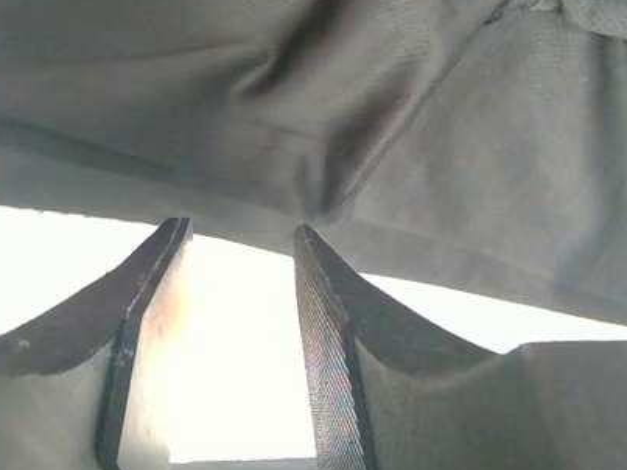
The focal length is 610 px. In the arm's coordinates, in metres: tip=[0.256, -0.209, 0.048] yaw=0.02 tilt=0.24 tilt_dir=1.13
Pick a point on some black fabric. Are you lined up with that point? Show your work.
Black fabric: pixel (433, 22)
Going straight down, the gripper lands at: (225, 151)
Gap right in the image: about 0.053 m
Gap up in the image: about 0.039 m
Image right, in the arm's axes = (cos(yaw), sin(yaw)) = (cos(0.02), sin(0.02)) = (1.000, 0.020)
Image up, in the arm's axes = (-sin(yaw), cos(yaw)) = (-0.020, 1.000)
Move = gap right * image right + gap up * image up = 0.053 * (1.000, 0.020) + 0.039 * (-0.020, 1.000) = (0.052, 0.040) m
Goal = tip + move = (0.256, -0.209) + (0.052, 0.040) = (0.308, -0.169) m
Length of the move = sqrt(0.052^2 + 0.040^2) = 0.066 m
Lined up (within 0.02 m)? 0.066 >= 0.02, so no
